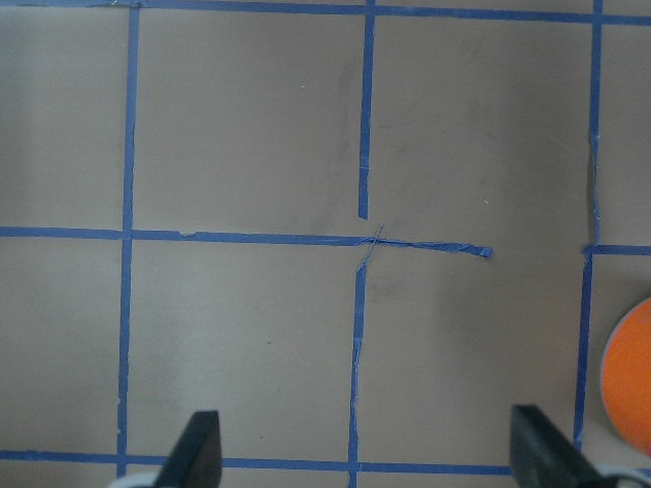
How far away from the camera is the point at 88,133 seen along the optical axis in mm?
498

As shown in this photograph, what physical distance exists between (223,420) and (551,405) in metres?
0.353

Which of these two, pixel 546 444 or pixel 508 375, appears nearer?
pixel 546 444

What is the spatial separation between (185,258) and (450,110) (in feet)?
1.045

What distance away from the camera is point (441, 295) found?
0.508 metres

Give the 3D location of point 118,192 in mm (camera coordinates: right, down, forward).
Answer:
(-216, -54, 500)

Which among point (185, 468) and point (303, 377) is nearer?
point (185, 468)

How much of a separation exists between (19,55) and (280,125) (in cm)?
28.1

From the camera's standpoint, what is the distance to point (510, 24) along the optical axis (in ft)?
1.637

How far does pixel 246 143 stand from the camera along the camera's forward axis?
50.0 cm

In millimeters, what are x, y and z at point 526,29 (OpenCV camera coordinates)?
(210, -224, 499)

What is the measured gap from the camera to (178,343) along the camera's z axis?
506 millimetres

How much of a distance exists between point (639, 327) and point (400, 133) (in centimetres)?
31.0

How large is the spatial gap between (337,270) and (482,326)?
166 mm

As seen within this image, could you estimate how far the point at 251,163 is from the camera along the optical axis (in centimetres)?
50.1

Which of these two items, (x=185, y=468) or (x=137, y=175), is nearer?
(x=185, y=468)

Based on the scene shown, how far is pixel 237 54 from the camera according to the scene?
497 mm

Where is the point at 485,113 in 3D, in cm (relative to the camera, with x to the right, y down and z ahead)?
(16.8, -13.7, 50.2)

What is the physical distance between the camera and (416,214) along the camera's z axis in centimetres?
50.5

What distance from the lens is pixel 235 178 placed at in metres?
0.502

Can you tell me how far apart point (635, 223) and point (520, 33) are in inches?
9.25
